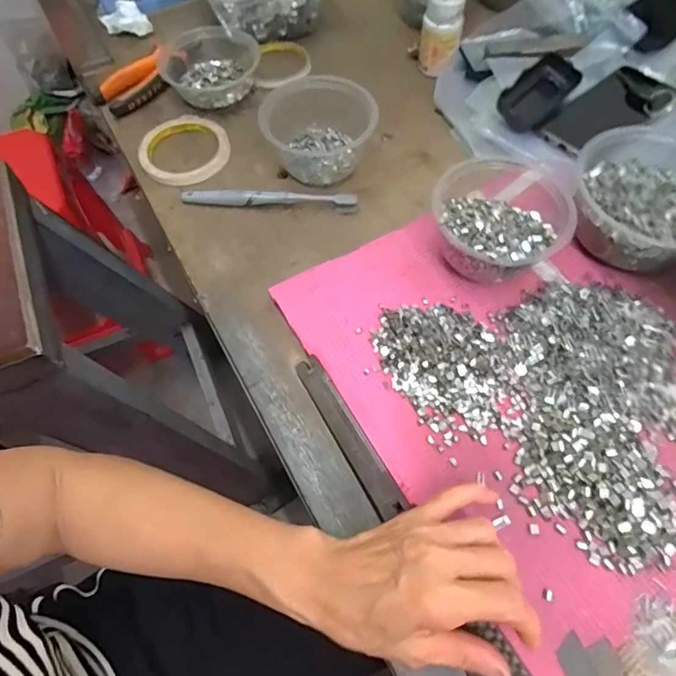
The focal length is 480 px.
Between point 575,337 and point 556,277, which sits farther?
point 556,277

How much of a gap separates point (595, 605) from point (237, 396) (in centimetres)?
85.5

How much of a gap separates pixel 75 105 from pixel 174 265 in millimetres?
541

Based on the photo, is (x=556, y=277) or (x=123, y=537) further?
(x=556, y=277)

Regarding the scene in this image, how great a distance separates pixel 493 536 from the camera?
296 mm

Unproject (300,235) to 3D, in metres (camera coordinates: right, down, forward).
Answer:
(-0.038, -0.103, 0.484)

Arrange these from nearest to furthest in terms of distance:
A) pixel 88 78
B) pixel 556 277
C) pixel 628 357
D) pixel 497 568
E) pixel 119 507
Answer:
pixel 497 568 < pixel 119 507 < pixel 628 357 < pixel 556 277 < pixel 88 78

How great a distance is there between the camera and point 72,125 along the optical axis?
4.579ft

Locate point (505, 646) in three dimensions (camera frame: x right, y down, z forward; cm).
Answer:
(10.4, 19.1, 29.8)

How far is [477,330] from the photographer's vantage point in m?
0.403

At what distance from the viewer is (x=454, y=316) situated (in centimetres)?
41.3

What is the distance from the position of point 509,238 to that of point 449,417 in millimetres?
154

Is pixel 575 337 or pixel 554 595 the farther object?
pixel 575 337

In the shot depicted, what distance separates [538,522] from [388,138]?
1.384 feet

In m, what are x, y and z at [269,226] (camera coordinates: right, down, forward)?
(-0.068, -0.111, 0.481)

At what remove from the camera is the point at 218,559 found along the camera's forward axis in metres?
0.300

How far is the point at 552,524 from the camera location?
34.0 cm

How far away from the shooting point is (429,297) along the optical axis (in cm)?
43.1

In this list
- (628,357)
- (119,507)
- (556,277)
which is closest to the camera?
(119,507)

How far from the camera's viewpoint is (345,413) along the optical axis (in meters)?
0.373

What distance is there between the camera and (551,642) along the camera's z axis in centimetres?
30.7

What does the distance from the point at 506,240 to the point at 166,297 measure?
0.741 meters

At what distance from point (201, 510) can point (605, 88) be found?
1.943 feet
